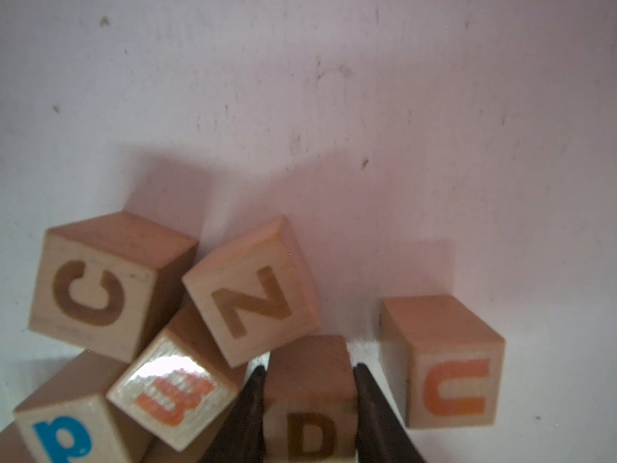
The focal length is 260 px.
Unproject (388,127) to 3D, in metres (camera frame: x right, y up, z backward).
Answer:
(0.029, 0.035, -0.092)

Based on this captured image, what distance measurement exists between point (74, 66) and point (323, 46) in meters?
0.08

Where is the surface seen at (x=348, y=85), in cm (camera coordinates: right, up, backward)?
(1.4, 4.7, -8.9)

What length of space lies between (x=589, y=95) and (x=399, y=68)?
0.07 m

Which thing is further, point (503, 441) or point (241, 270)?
point (503, 441)

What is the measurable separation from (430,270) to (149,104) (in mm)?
117

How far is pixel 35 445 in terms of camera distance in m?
0.08

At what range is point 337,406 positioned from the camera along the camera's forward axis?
77 mm

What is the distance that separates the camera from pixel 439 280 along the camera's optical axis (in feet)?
0.34

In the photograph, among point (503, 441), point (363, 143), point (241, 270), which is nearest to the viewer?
point (241, 270)

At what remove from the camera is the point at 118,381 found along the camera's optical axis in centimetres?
7.9

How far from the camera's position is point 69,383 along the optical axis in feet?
0.29

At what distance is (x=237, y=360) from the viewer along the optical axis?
0.254 feet

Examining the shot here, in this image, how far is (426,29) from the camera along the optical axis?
0.09 m

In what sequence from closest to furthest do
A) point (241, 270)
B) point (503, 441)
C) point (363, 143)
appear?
1. point (241, 270)
2. point (363, 143)
3. point (503, 441)

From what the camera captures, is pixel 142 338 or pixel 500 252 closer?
pixel 142 338

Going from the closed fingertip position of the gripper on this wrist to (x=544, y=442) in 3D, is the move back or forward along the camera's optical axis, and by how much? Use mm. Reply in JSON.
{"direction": "forward", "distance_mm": 25}

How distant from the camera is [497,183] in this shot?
96 mm

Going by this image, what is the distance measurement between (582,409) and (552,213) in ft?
0.30

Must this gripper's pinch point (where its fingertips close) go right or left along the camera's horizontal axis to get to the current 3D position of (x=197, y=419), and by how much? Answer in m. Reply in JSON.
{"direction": "left", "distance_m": 0.037}

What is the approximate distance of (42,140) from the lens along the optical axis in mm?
91

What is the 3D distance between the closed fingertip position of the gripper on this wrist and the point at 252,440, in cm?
3.2

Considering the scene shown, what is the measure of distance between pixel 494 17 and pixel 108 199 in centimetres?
14.6

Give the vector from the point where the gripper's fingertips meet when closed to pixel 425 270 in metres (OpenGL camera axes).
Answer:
(0.044, 0.036, -0.007)

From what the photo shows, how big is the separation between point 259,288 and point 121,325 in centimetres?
4.1

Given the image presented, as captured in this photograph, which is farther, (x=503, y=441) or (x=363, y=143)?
(x=503, y=441)

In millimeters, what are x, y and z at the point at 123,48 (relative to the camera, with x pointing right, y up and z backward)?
(-60, 55, -85)
